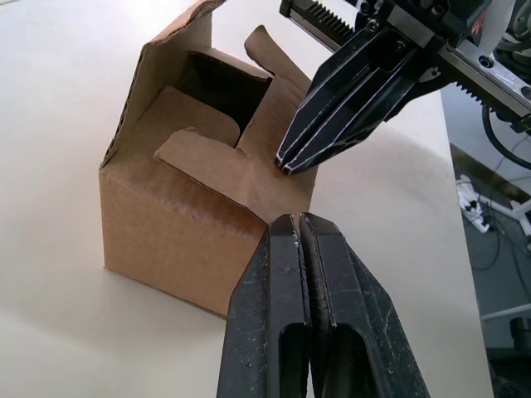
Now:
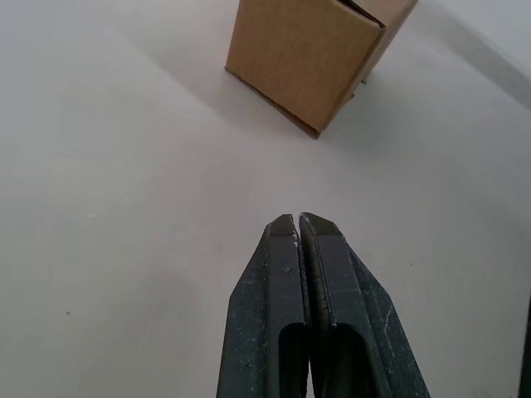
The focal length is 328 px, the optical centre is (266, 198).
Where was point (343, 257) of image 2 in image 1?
on the gripper
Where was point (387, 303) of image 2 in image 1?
on the gripper
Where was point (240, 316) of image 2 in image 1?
on the gripper
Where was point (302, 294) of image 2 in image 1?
on the gripper
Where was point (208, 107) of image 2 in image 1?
[87, 328]
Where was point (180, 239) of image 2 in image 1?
out of view
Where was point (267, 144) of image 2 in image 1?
[179, 356]
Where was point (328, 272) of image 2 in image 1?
on the gripper
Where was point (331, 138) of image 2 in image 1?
hidden
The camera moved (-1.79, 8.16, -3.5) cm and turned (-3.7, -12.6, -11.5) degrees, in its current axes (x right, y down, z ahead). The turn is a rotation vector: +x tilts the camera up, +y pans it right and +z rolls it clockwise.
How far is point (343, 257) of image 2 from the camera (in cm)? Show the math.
Same point in image 1: it moves with the camera, so can't triangulate
Estimated depth ~ 7.0 cm
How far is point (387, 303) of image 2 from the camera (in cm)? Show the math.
Same point in image 1: it moves with the camera, so can't triangulate
Estimated depth ~ 6.5 cm
